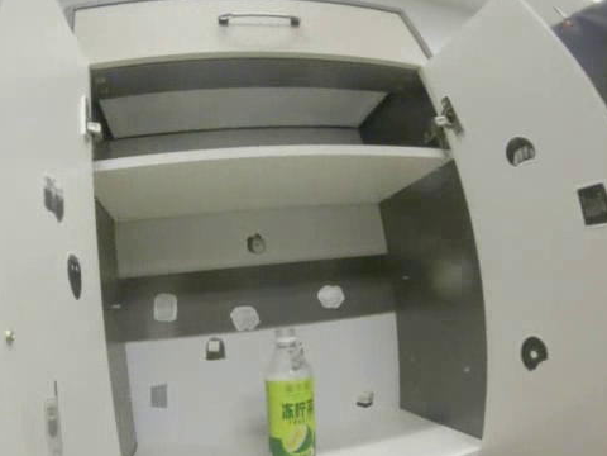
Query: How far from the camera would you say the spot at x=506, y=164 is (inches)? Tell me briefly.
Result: About 8.3 inches.
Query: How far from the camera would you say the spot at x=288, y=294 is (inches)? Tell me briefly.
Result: About 12.5 inches.
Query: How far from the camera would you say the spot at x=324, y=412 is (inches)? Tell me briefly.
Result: About 11.9 inches.
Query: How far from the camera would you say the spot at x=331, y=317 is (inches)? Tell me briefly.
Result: About 12.7 inches.
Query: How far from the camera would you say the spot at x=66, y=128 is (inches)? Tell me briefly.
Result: About 5.5 inches.
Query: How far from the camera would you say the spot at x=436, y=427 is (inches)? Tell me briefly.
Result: About 10.4 inches.
